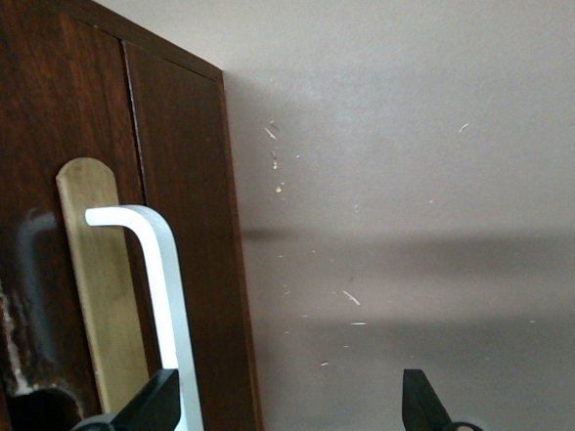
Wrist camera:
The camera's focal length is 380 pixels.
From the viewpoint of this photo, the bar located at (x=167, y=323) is 6.1 in away.
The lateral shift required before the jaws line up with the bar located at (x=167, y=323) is 2.0 in to the left.
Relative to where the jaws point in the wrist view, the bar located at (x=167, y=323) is 1.1 in up.
